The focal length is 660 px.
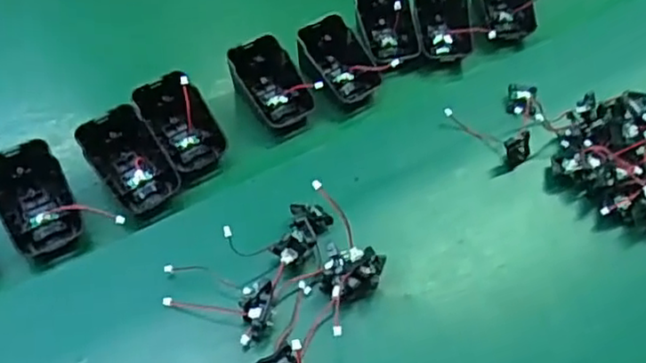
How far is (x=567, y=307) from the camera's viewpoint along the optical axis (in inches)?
16.13

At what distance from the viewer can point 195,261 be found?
412 mm

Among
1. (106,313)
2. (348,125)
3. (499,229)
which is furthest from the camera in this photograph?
(348,125)

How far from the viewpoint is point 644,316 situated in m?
0.416

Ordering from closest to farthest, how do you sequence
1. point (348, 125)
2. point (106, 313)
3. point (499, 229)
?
point (106, 313) < point (499, 229) < point (348, 125)

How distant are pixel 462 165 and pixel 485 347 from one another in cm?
13.4

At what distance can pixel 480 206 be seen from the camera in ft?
1.473

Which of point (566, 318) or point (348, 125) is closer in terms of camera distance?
point (566, 318)

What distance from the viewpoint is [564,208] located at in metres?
0.461

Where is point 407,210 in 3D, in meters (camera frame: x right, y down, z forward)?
(0.056, 0.019, 0.444)

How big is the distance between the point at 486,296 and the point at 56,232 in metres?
0.274

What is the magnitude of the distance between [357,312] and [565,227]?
158mm

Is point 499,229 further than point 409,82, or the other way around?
point 409,82

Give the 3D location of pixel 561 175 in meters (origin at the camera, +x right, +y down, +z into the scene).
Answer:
(0.165, -0.004, 0.462)

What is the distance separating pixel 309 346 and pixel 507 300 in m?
0.127

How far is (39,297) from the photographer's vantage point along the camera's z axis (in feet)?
1.320

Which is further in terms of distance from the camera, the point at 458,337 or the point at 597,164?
the point at 597,164

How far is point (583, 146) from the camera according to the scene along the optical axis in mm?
474

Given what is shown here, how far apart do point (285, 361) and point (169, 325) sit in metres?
0.074

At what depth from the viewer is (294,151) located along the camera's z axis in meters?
0.481

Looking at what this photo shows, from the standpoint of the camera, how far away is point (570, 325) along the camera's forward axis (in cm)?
40.3

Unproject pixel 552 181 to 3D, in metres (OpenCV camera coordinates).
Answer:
(0.161, 0.000, 0.467)

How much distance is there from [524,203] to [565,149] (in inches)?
2.31
